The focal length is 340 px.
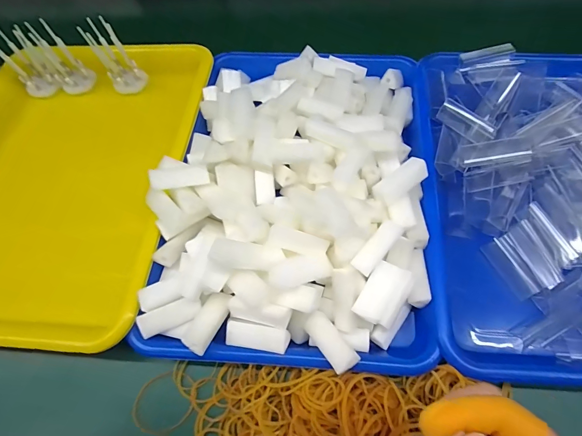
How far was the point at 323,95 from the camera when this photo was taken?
35.9 centimetres

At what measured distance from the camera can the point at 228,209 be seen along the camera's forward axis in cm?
28.5

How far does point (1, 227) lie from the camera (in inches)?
17.14

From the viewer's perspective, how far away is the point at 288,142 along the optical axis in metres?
0.31

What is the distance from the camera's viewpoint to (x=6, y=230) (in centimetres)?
44.2

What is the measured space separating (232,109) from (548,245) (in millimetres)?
299

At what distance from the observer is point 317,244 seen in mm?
269

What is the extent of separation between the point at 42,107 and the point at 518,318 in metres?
0.56

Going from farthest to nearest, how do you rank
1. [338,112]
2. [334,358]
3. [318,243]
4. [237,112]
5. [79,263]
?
[79,263], [338,112], [237,112], [318,243], [334,358]

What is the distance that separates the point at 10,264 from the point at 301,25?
61.6 centimetres

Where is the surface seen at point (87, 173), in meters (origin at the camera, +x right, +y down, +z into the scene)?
(-0.283, -0.063, 0.514)

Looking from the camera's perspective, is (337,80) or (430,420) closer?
(430,420)

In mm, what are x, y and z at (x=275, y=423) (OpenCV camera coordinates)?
(-10, 146, 246)

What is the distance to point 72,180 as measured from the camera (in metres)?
0.50

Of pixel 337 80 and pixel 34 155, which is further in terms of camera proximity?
pixel 34 155

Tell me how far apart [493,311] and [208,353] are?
233 mm

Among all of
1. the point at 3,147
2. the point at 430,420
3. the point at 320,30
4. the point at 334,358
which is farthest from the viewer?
the point at 320,30

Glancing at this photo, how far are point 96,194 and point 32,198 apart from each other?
0.268ft

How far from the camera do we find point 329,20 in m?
0.67

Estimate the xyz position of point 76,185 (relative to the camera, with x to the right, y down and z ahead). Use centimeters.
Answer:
(-29.4, -4.6, 51.0)

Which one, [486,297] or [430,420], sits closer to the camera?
[430,420]

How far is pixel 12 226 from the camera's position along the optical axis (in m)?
0.45

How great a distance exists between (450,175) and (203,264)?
0.762ft
